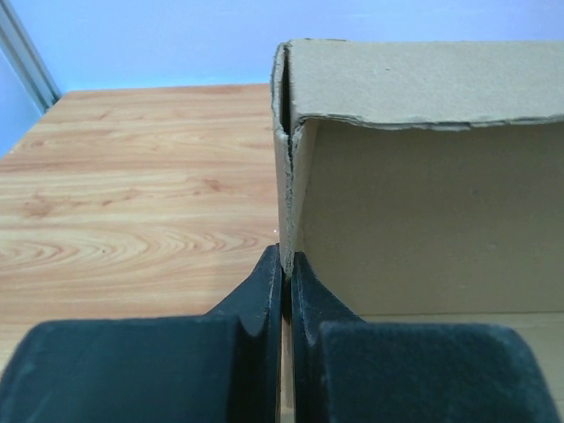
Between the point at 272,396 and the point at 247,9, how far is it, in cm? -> 53.7cm
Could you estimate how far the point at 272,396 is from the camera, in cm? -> 6.4cm
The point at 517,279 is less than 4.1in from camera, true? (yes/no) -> no
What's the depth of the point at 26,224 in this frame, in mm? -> 361mm
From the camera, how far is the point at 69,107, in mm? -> 536mm
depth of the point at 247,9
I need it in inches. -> 19.5in
